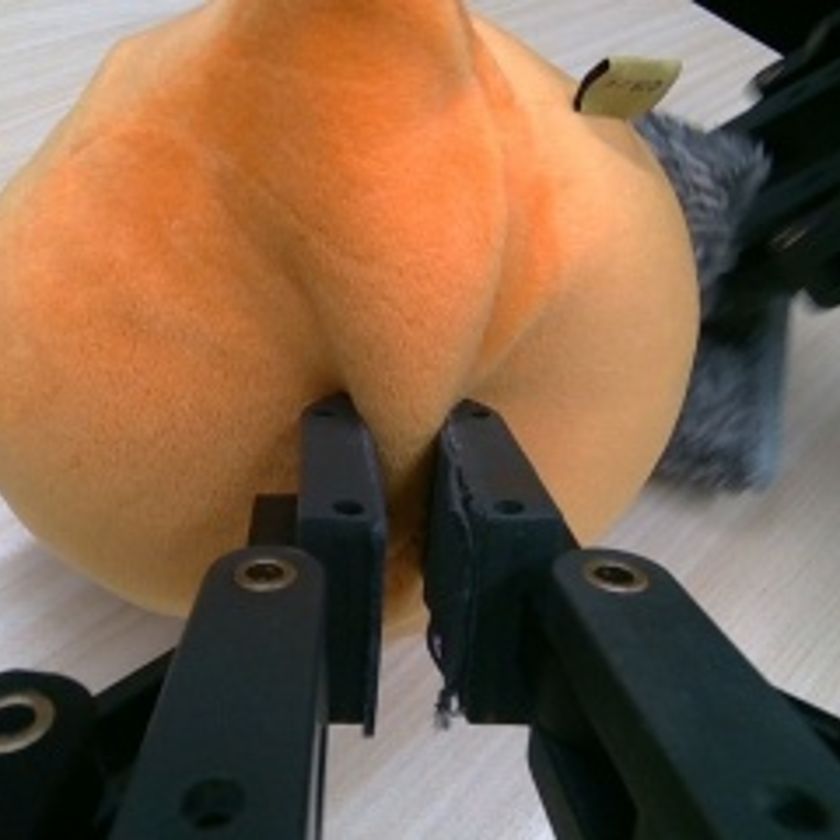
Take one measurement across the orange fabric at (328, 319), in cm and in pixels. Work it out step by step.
True size ≈ 12.2 cm
Endpoints: (74, 566), (571, 84)
Apparent size = √((571 - 74)² + (566 - 84)²) = 692 px
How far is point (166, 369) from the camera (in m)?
0.101
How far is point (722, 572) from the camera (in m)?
0.207
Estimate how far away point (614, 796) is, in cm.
6.5
